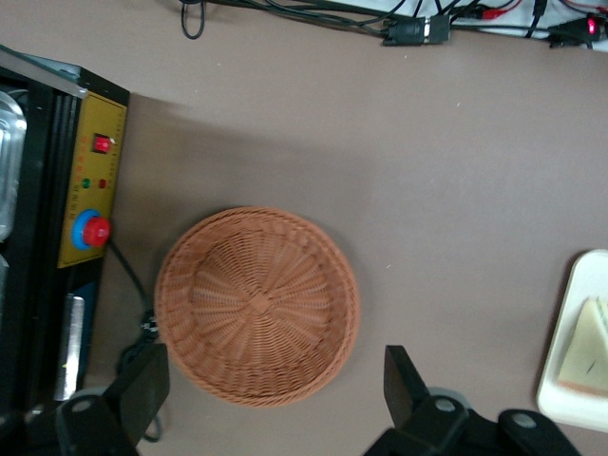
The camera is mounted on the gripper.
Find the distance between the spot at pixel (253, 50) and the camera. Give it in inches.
~21.4 inches.

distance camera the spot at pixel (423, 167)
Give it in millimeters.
~543 millimeters.

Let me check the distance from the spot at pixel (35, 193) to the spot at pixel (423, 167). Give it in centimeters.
~51.1 centimeters.

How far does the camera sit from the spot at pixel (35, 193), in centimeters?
~44.1 centimeters.

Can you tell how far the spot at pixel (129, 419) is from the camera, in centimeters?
~11.6 centimeters.

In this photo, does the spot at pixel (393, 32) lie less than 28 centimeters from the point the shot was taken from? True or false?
False.

